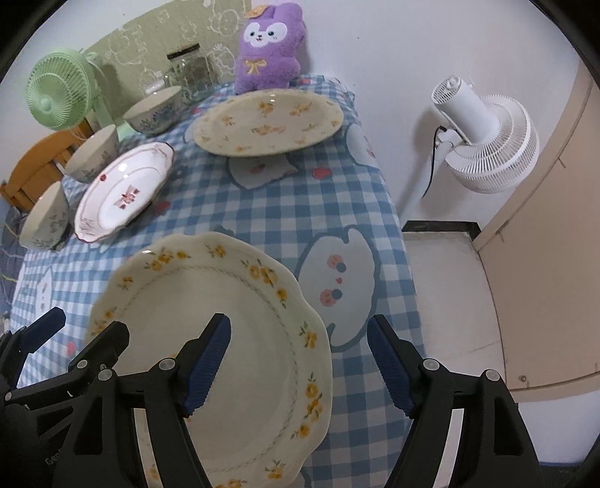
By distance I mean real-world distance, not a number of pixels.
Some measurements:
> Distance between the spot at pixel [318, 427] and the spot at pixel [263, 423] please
4.6cm
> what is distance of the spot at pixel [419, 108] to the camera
48.4cm
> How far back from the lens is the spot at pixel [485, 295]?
88.5cm
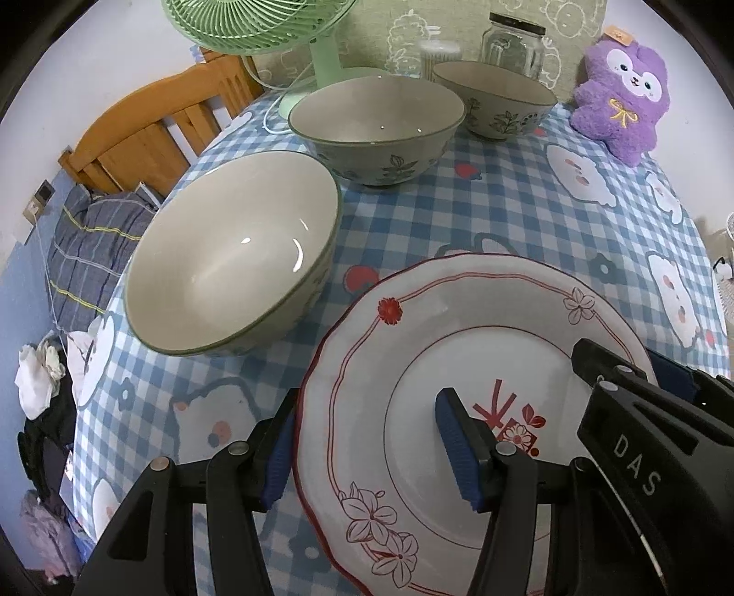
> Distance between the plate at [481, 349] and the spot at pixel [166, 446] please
21.5cm
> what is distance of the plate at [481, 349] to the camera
13.5cm
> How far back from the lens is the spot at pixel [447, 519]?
10.0cm
